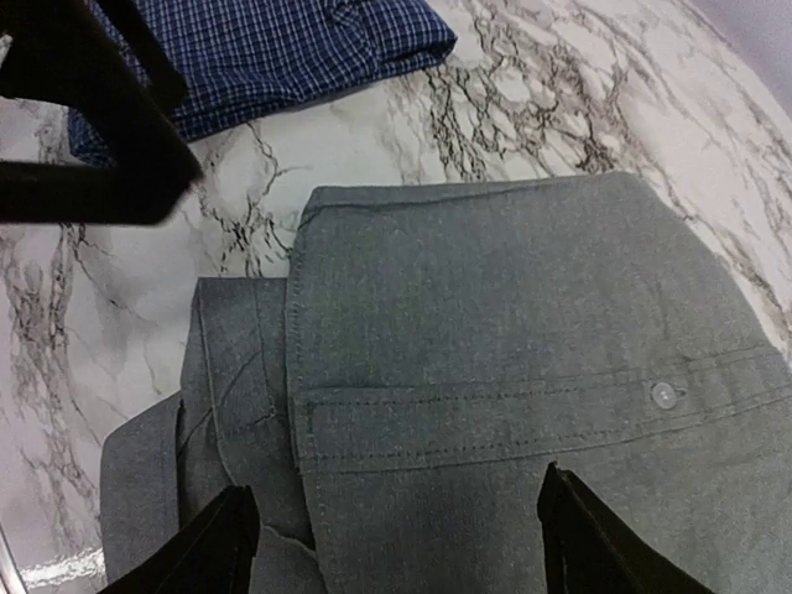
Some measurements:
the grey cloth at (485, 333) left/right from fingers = Right 1.5 inches.
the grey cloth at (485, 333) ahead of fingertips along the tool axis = 3.2 inches.
